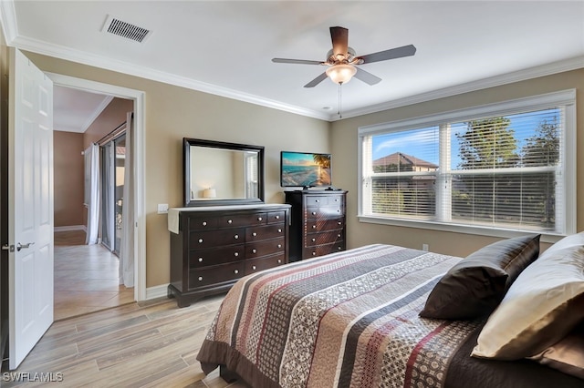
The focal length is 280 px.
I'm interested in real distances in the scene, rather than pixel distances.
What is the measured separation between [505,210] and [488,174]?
0.49m

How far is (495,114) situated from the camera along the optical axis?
3.52 metres

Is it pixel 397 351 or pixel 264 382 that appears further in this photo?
pixel 264 382

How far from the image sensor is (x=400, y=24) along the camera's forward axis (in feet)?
7.71

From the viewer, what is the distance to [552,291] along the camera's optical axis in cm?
92

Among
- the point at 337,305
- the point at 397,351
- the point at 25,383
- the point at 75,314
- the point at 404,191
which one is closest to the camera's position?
the point at 397,351

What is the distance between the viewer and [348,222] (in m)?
5.15

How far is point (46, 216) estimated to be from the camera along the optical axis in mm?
2551

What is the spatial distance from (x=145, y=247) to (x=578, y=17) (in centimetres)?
456

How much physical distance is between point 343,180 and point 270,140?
5.28 feet

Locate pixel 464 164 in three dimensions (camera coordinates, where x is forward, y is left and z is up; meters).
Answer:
(3.82, -2.31, 0.40)

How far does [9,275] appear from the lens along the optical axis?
200 cm

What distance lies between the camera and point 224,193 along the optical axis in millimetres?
3854

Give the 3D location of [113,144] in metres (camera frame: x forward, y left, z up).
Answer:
(5.39, 3.38, 0.94)

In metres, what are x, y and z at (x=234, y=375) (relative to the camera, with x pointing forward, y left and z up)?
(1.90, 0.39, -1.22)

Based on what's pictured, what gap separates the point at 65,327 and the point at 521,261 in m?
3.66

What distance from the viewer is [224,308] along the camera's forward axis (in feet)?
6.32

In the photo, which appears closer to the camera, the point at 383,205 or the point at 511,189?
the point at 511,189

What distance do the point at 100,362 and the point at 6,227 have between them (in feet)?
4.41

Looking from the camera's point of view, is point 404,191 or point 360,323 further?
point 404,191

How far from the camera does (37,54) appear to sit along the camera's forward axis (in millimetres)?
2656

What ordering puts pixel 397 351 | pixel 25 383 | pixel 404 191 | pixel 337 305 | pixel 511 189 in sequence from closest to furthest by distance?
pixel 397 351 → pixel 337 305 → pixel 25 383 → pixel 511 189 → pixel 404 191

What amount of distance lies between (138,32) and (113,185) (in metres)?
4.08
